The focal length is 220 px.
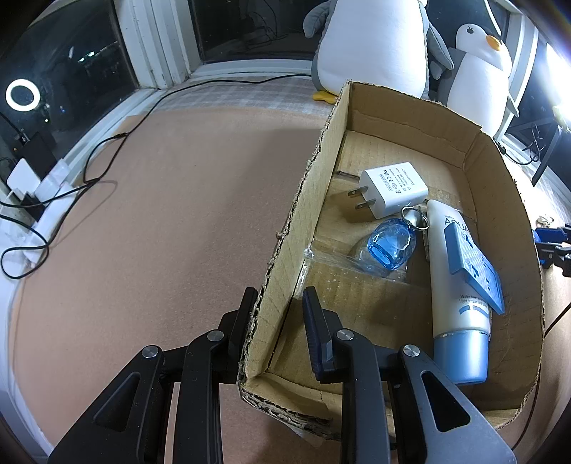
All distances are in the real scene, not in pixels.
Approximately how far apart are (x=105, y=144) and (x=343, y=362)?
1.437 ft

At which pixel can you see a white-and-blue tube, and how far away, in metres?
(457, 296), 0.093 metres

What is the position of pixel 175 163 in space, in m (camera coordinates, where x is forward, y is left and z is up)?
(0.211, 0.119, 0.082)

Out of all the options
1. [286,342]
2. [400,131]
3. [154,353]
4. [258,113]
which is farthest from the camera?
[258,113]

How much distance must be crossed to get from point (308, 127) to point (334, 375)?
0.24 m

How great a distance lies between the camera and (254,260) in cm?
15.1

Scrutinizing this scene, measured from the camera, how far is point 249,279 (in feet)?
0.47

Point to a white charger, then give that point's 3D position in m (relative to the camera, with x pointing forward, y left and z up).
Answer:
(393,187), at (0.143, -0.080, 0.036)

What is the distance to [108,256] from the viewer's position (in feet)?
0.51

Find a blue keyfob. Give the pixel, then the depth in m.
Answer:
[393, 246], 0.132 m

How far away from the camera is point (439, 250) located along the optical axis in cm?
11.9

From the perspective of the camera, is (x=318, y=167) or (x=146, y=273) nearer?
(x=318, y=167)

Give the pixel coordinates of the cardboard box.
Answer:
[307, 200]

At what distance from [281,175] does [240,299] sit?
0.11 meters

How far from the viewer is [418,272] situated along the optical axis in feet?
0.44

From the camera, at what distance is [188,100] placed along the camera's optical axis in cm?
30.8

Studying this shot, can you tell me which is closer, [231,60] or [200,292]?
[200,292]

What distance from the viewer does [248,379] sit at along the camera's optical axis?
0.07m

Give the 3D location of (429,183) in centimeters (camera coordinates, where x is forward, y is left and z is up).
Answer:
(17.5, -14.2, 5.3)

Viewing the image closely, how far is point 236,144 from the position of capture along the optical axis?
21.9 centimetres

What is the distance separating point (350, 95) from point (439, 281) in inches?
7.59
